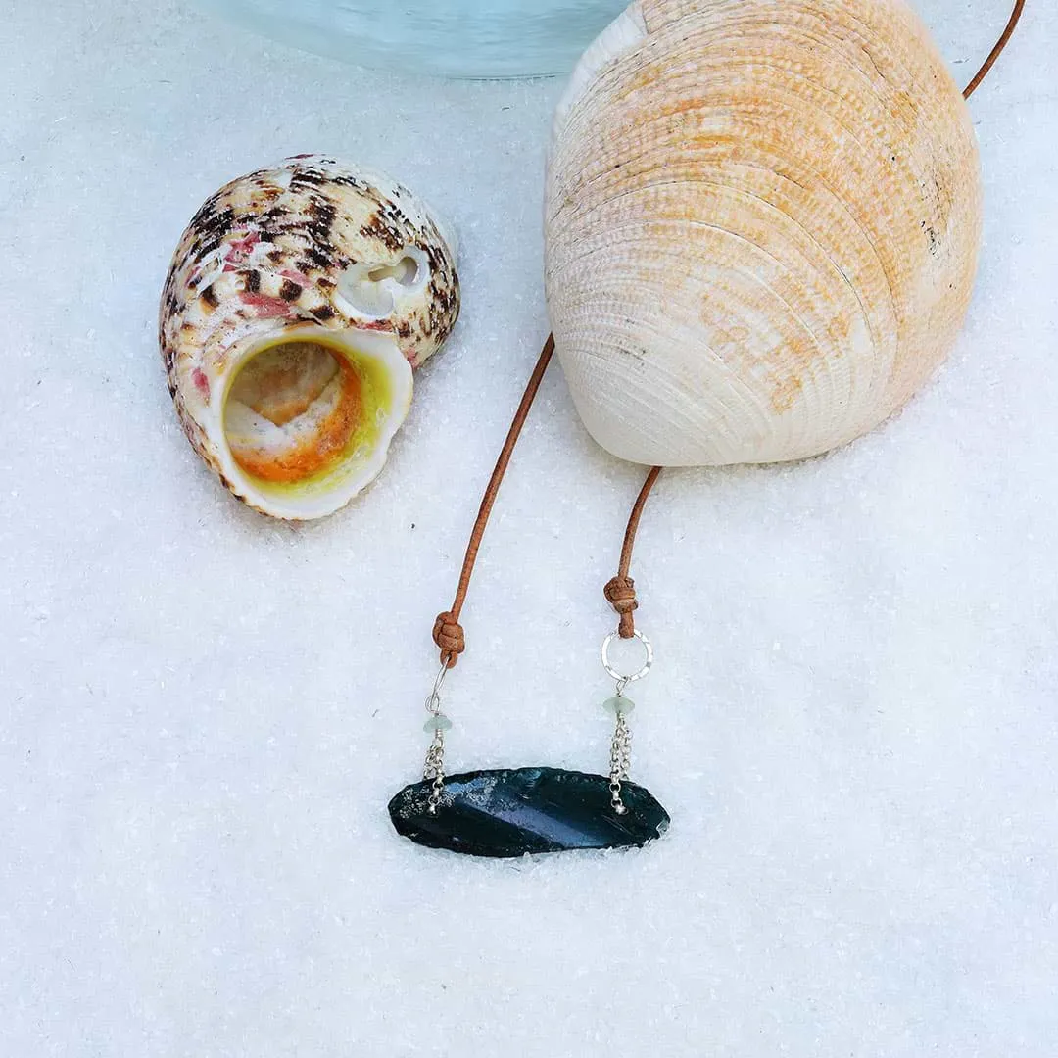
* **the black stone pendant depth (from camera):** 28 cm
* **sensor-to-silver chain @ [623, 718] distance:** 28 cm
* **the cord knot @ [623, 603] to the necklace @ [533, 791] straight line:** 3 cm
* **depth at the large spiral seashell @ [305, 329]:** 28 cm
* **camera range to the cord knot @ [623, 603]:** 28 cm
